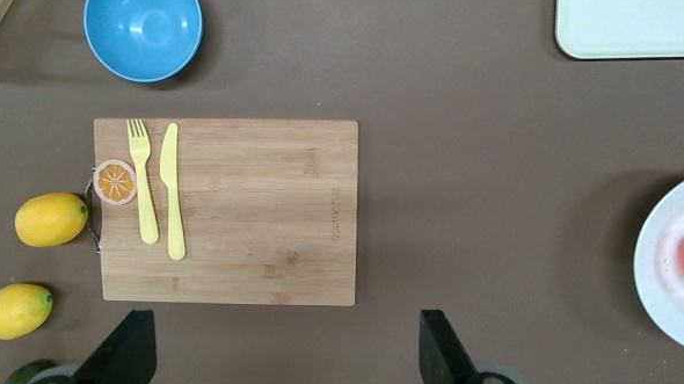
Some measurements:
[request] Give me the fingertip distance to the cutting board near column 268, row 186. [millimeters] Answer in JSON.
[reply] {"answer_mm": 402}
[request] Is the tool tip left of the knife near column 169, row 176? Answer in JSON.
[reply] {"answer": false}
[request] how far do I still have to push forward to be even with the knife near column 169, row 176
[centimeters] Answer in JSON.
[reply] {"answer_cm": 39.7}
